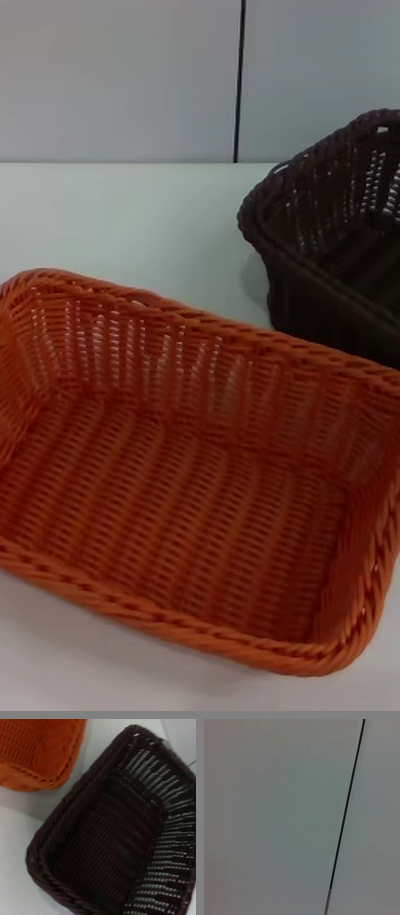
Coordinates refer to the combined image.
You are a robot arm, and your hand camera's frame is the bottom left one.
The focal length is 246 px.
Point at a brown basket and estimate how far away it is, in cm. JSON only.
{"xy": [124, 833], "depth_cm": 41.1}
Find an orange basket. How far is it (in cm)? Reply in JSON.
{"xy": [30, 751], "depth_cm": 37.3}
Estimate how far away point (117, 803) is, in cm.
42.4
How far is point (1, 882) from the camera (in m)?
0.306
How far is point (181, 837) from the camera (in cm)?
39.9
